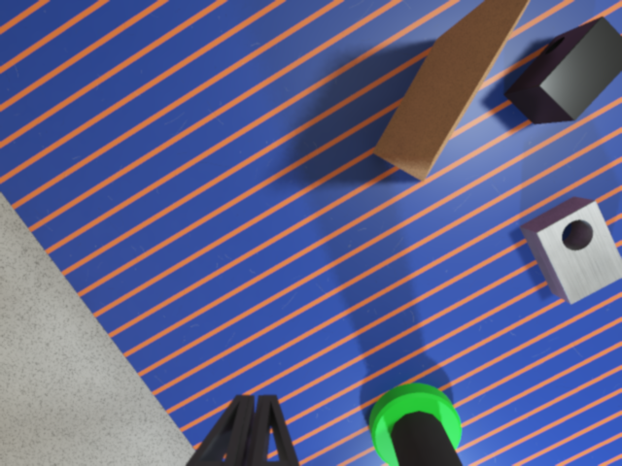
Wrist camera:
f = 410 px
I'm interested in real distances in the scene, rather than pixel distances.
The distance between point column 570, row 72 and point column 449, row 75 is 0.13 m.
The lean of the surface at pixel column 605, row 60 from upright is 90 deg.
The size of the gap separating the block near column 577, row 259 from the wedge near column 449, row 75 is 0.10 m.
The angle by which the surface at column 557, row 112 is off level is 90 deg.
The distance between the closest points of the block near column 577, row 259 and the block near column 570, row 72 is 0.08 m.
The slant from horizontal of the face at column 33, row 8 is 0 deg.
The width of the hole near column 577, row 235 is 0.03 m.
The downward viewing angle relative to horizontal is 78 deg.
